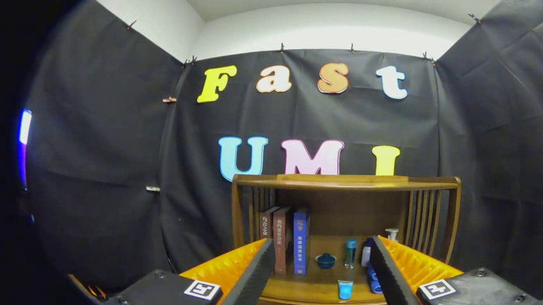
**Question:** Compare the point at (377, 138) with the small cup at (345, 288): which one is closer to the camera?
A. the point at (377, 138)
B. the small cup at (345, 288)
**Answer:** B.

**Question:** How far away does the point at (185, 126) sit from the point where this was shot?
A. 1348 millimeters
B. 292 millimeters
C. 628 millimeters
**Answer:** A.

**Question:** How far off is the desk at (309, 288) from whoever took this picture?
A. 486 millimeters
B. 960 millimeters
**Answer:** A.

**Question:** Give the depth of the bowl at (326, 261) relative to the camera.
A. 279 millimeters
B. 607 millimeters
**Answer:** B.

**Question:** How far into the scene is the bottle at (350, 253), counting from the camera?
A. 599 millimeters
B. 2328 millimeters
C. 1181 millimeters
D. 304 millimeters
**Answer:** A.

**Question:** How far back from the lens is the point at (202, 80)?
A. 826 millimeters
B. 475 millimeters
C. 1437 millimeters
D. 273 millimeters
**Answer:** C.

**Question:** Estimate the distance between the camera and the point at (338, 33).
A. 674 millimeters
B. 337 millimeters
C. 1350 millimeters
**Answer:** C.

